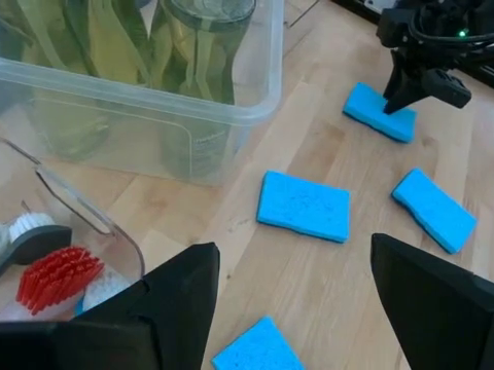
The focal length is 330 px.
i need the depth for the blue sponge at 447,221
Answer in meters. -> Roughly 0.414 meters.
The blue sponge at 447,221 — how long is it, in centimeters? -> Roughly 10.5 centimeters.
